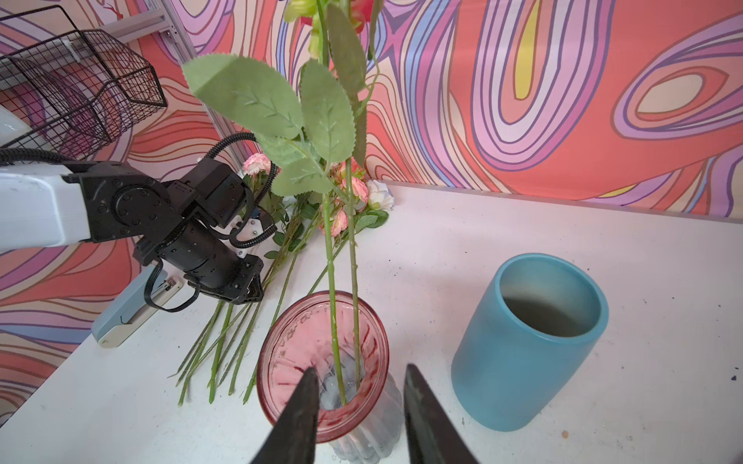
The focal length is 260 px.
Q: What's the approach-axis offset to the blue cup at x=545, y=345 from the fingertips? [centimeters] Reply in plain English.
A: The forward distance from the fingertips along the approach axis to the blue cup at x=545, y=345 is 6.2 centimeters.
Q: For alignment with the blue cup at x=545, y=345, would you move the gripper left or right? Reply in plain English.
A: Measured against the claw, the blue cup at x=545, y=345 lies right.
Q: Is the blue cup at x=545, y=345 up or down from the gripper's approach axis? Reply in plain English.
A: For pointing at the blue cup at x=545, y=345, the required vertical shift in gripper coordinates is down.
